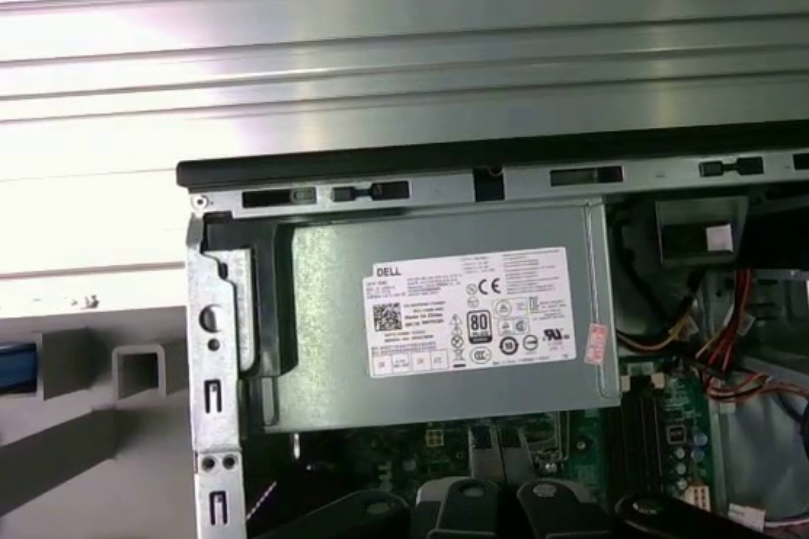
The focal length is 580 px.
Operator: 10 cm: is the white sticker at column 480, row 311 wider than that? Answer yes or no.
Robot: No.
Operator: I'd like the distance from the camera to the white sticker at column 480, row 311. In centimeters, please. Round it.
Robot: Approx. 22 cm.
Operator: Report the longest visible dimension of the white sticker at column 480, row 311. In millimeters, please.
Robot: Approx. 77 mm.
